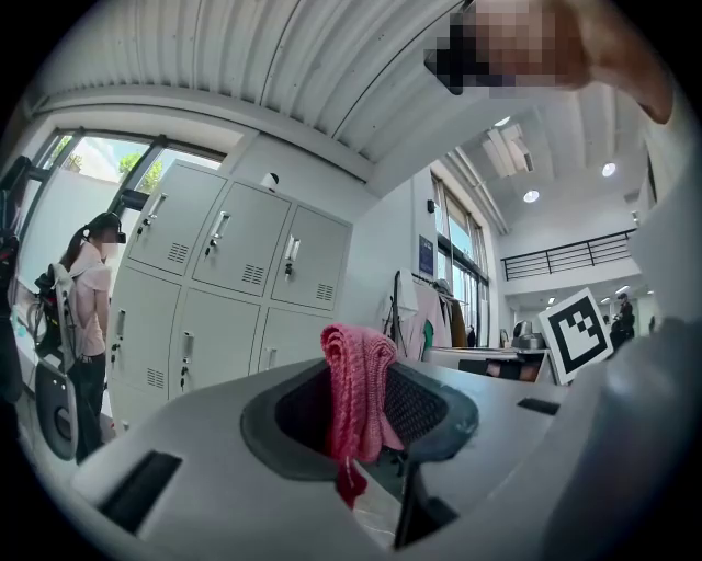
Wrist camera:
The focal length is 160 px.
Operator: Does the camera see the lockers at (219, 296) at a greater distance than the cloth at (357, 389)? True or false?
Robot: true
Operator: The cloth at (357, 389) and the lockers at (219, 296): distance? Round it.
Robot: 61 centimetres
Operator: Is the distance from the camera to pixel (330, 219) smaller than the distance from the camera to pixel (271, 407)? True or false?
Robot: false
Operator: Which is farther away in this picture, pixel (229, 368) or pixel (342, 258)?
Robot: pixel (342, 258)
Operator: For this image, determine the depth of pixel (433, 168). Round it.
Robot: 317 centimetres
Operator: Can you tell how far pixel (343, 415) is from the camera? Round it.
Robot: 8 centimetres
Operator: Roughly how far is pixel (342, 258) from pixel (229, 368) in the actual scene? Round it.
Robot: 63 centimetres
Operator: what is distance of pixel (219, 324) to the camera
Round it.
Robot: 46 centimetres
